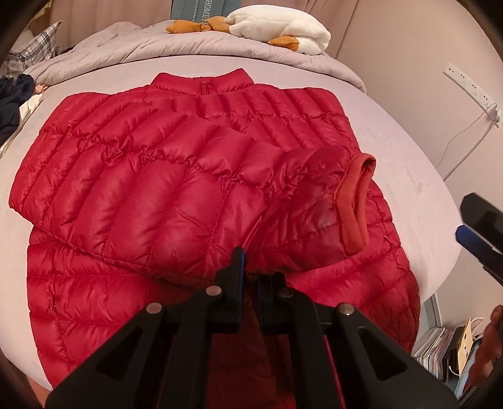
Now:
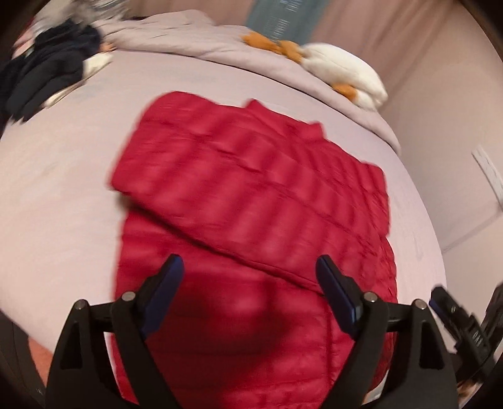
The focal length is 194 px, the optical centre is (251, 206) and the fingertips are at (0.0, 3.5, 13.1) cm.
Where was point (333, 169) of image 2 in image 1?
[258, 103]
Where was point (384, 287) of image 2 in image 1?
[376, 236]
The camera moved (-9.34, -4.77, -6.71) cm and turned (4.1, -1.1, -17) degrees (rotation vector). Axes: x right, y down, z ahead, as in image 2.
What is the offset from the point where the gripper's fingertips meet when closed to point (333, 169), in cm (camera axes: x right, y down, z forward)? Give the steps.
Same point in image 1: (258, 103)
Lens distortion: too large to triangulate
Depth by eye ≈ 29.8 cm
Right of the camera ≈ 13.6 cm
Down from the camera ≈ -6.1 cm
Offset = (right, down, depth) - fingertips = (13.6, -6.1, 29.8) - (0.0, 3.5, 13.1) = (13.6, -9.6, 16.7) cm
If I closed now, would that point be between the fingertips? no
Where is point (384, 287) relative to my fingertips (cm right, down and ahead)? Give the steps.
Same point in image 1: (376, 236)
Lens distortion: too large to triangulate
Depth by eye ≈ 23.9 cm
Right of the camera ≈ 21.7 cm
Down from the camera ≈ 13.3 cm
Offset = (right, down, depth) - fingertips = (21.7, 13.3, 23.9) - (0.0, 3.5, 13.1) = (21.7, 9.8, 10.8) cm
If I closed now, would that point be between the fingertips? no
